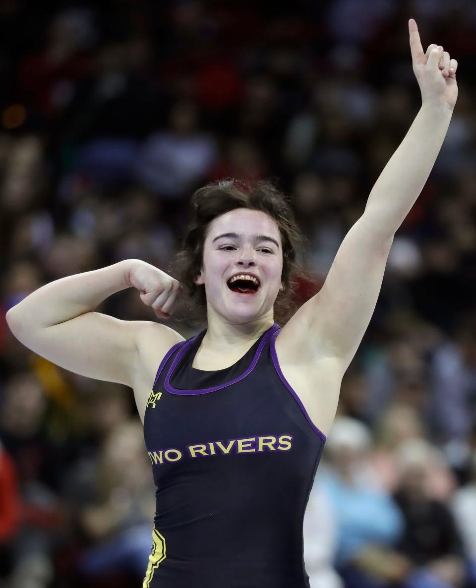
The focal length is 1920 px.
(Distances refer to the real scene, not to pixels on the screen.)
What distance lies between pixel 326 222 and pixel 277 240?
11222 mm

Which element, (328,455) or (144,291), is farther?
(328,455)

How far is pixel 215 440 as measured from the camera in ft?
18.9

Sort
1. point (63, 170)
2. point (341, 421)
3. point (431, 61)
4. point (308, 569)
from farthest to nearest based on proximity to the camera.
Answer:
1. point (63, 170)
2. point (341, 421)
3. point (308, 569)
4. point (431, 61)

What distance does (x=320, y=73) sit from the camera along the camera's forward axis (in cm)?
2050

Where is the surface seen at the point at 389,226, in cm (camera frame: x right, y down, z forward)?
(46, -20, 577)

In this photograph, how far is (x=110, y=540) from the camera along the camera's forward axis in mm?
11687

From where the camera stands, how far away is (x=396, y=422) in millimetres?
14523

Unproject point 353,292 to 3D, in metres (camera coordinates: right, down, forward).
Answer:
(0.35, -0.01, 5.82)

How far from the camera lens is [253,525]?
5.63 meters

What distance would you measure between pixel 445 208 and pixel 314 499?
703cm

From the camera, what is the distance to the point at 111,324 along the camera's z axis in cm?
670

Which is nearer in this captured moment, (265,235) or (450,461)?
(265,235)

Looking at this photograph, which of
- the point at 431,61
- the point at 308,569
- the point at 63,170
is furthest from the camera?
the point at 63,170

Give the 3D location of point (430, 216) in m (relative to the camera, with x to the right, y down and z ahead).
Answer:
(1.88, -0.75, 18.66)

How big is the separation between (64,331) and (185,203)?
419 inches

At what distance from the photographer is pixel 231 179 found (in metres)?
7.00

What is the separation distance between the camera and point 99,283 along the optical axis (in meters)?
6.71

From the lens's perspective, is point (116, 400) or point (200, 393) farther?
point (116, 400)

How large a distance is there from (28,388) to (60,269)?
228 cm

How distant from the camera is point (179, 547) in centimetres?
582

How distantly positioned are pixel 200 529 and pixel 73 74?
13.6 metres

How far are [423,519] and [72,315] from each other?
6677 millimetres
